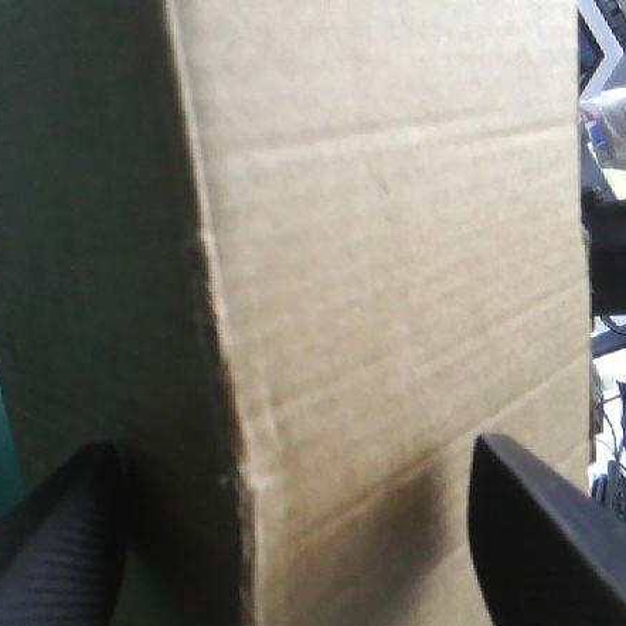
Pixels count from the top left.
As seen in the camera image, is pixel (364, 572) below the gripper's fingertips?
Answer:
Yes.
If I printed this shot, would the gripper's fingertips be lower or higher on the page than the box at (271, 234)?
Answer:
The gripper's fingertips are lower in the shot.
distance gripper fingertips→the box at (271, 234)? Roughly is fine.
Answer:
Measured from the fingertips, the box at (271, 234) is 2 in away.
